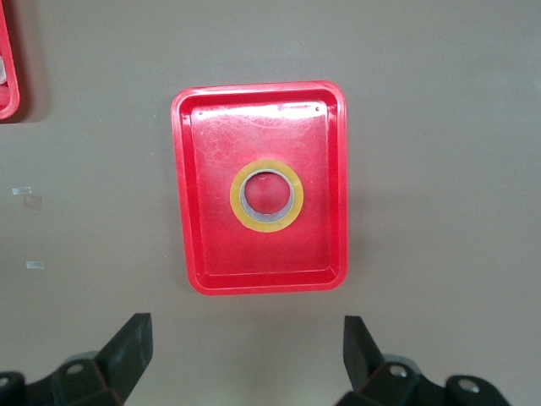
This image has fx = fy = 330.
Which one would leave less free room on a small plate if set down on it, the tape or the red tray at pixel (x=262, y=152)? Return JSON.
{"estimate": "the red tray"}
If the red tray at pixel (x=262, y=152) and the tape were each laid flat in a case, which would need the longer case, the red tray at pixel (x=262, y=152) or the tape? Return JSON.
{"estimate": "the red tray"}
